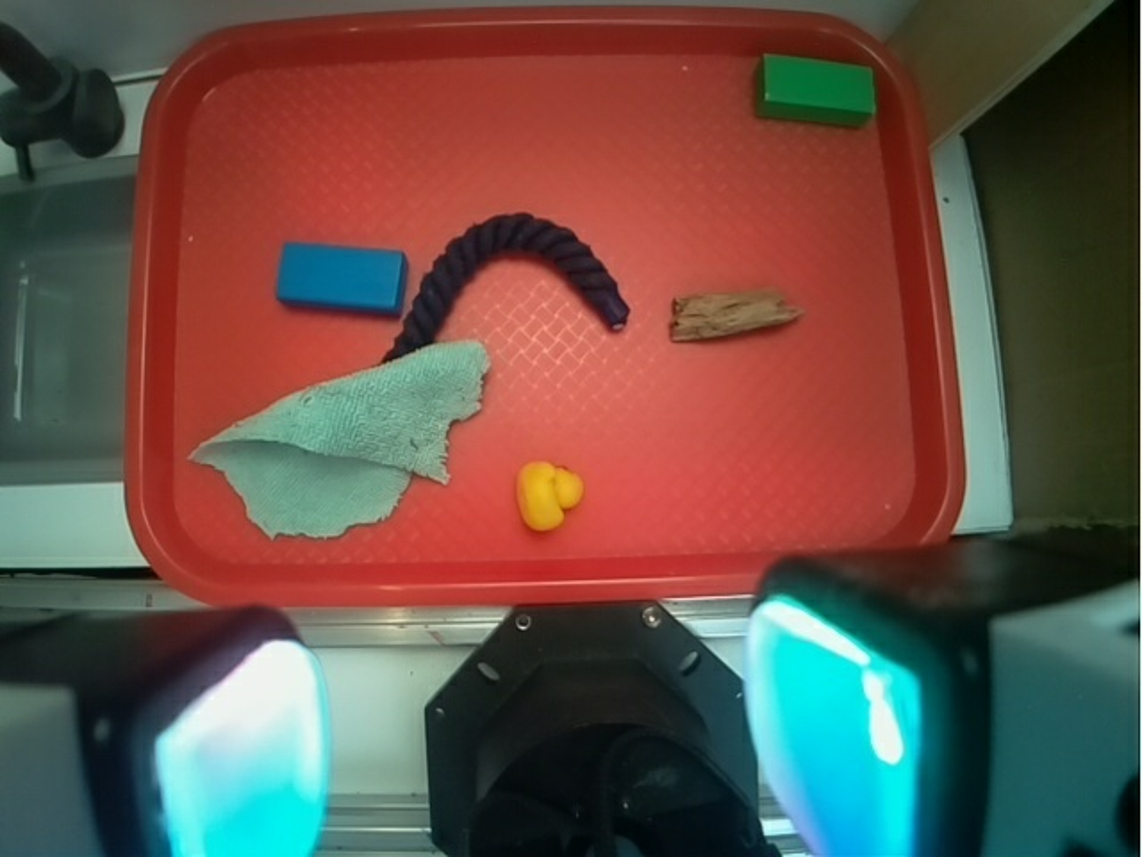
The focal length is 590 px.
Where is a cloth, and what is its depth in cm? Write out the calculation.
Pixel: (357, 438)
Edge pixels: (237, 494), (480, 403)
Size in pixels = √((480 - 237)² + (494 - 403)²) = 259 px
Actual size ≈ 13.4 cm
Depth = focal length × actual size / size in pixels = 590 × 13.4 / 259 = 30.5 cm
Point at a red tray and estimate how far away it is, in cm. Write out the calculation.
Pixel: (536, 108)
Edge pixels: (131, 313), (947, 299)
Size in pixels = √((947 - 131)² + (313 - 299)²) = 816 px
Actual size ≈ 42.5 cm
Depth = focal length × actual size / size in pixels = 590 × 42.5 / 816 = 30.7 cm
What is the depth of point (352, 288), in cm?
30.1
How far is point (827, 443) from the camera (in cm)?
30.7
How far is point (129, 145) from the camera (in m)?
0.322
